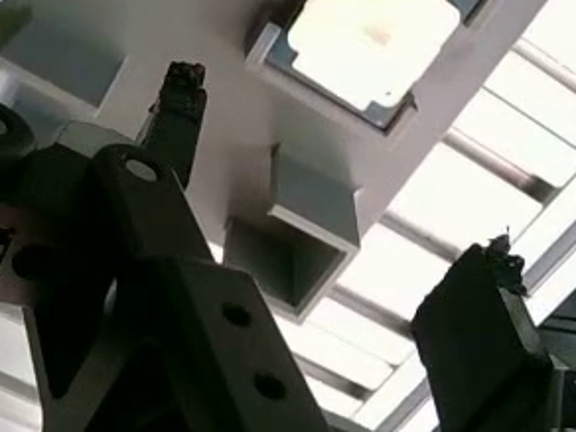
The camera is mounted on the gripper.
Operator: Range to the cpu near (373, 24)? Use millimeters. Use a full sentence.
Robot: The distance between the lens and the cpu near (373, 24) is 246 mm.
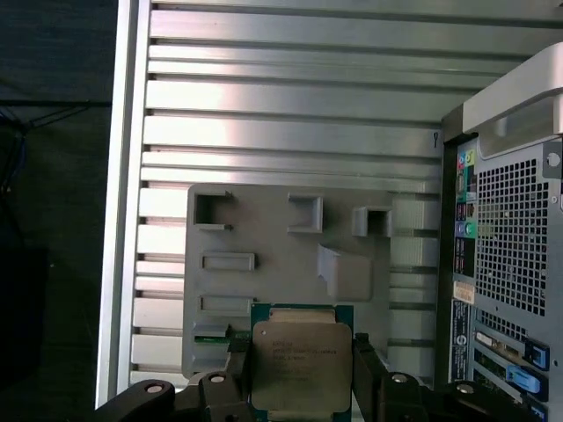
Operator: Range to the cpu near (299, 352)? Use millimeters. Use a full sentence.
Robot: The distance between the lens and the cpu near (299, 352) is 150 mm.
